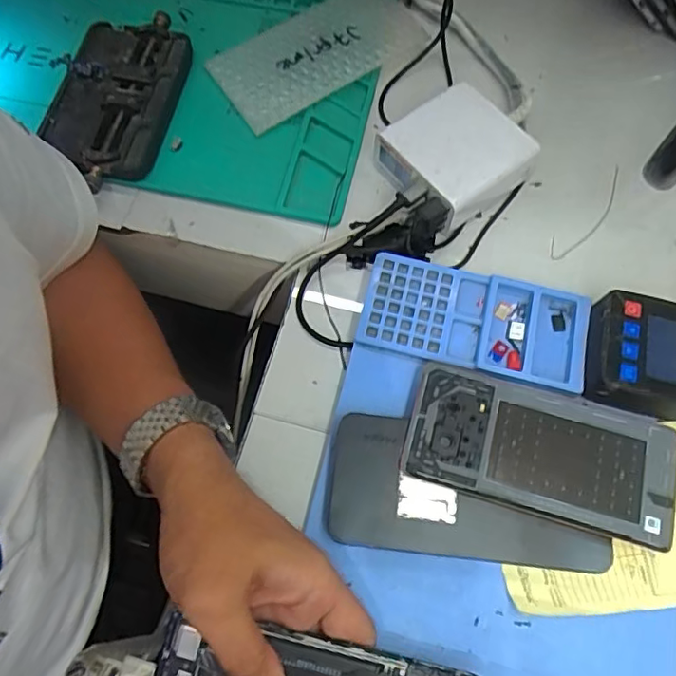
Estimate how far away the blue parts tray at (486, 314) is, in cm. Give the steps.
Edges: (365, 295), (585, 346)
True size ≈ 15.4 cm
Size in the image = sqrt((585 - 365)^2 + (346 - 295)^2) = 226 px
Focal length ≈ 560 px
Distance = focal length * true size / size in the image = 560 * 15.4 / 226 = 38.2 cm
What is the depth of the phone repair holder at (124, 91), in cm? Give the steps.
Edges: (166, 13), (89, 186)
True size ≈ 15.3 cm
Size in the image = sqrt((166 - 89)^2 + (186 - 13)^2) = 189 px
Distance = focal length * true size / size in the image = 560 * 15.3 / 189 = 45.3 cm
